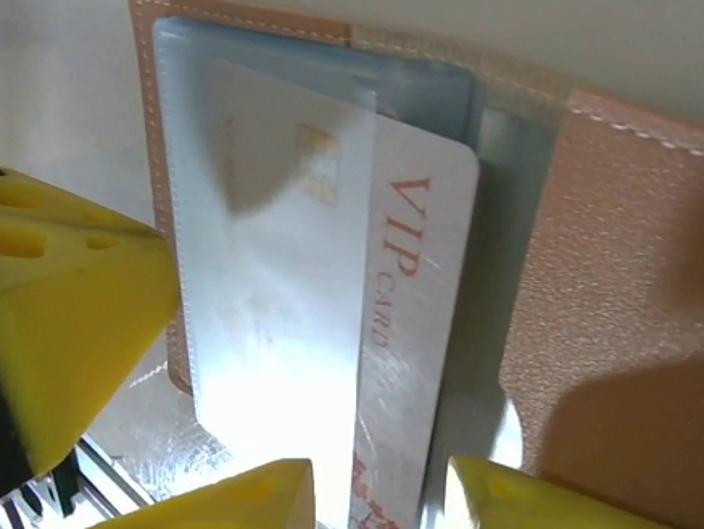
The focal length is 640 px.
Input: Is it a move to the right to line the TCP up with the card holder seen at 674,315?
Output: Yes
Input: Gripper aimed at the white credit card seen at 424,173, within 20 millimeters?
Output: No
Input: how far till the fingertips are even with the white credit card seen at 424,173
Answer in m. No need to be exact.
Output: 0.01
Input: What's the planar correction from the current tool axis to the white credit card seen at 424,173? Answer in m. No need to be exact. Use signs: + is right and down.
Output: [0.01, -0.05]
